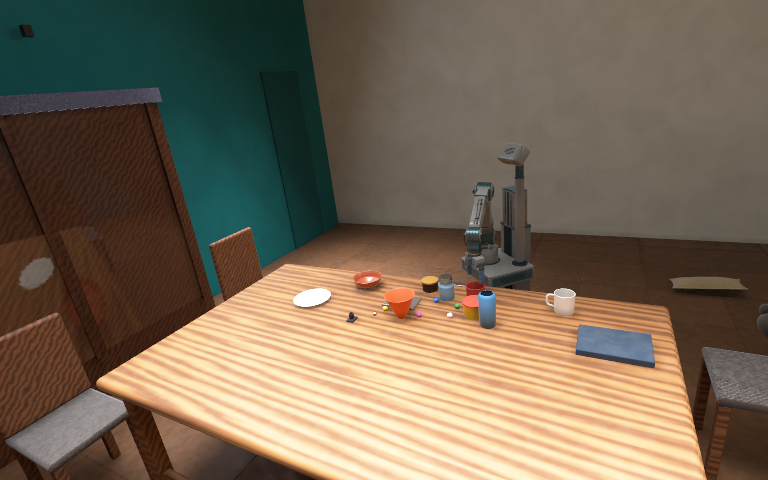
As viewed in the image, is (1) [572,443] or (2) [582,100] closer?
(1) [572,443]

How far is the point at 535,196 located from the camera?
4.873 meters

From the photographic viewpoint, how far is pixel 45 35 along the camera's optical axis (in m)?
2.924

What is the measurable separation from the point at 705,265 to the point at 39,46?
5674mm

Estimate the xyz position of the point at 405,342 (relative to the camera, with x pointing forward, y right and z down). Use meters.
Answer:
(1.813, 0.095, 0.453)

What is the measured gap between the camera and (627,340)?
160.4 centimetres

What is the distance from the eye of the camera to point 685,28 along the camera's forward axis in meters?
3.737

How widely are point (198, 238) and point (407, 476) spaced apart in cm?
359.9

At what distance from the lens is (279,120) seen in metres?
5.023

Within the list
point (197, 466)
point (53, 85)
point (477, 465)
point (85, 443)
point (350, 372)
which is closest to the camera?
point (477, 465)

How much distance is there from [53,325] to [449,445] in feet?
6.769

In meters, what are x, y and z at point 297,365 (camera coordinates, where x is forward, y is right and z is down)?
(1.746, -0.368, 0.534)

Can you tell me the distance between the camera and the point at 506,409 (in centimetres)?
138.1

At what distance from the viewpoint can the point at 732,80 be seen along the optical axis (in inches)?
146.30

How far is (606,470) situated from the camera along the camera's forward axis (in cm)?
113.2

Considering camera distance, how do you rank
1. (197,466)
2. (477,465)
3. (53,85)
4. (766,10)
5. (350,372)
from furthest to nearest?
(766,10) → (53,85) → (197,466) → (350,372) → (477,465)

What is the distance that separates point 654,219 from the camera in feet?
14.403

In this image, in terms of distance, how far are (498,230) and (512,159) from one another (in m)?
3.187

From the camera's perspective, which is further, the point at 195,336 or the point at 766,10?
the point at 766,10

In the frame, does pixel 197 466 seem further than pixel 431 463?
Yes

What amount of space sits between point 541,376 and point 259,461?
1639mm

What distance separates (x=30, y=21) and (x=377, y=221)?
4.157m

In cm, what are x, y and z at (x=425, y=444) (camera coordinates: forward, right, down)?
(128.4, 13.0, 64.0)
